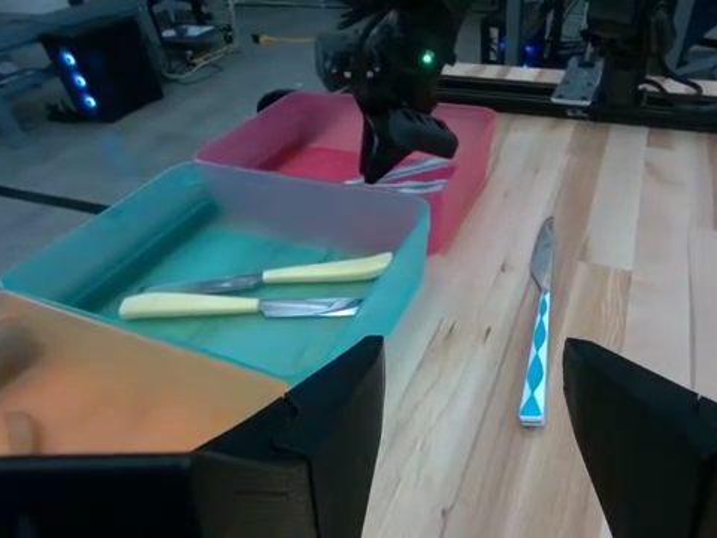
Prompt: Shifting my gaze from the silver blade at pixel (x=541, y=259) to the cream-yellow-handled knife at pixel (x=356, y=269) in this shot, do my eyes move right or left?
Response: Left

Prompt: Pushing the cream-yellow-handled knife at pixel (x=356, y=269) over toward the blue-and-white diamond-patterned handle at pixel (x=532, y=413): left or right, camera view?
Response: Right

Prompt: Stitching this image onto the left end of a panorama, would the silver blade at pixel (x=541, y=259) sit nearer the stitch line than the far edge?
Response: Yes

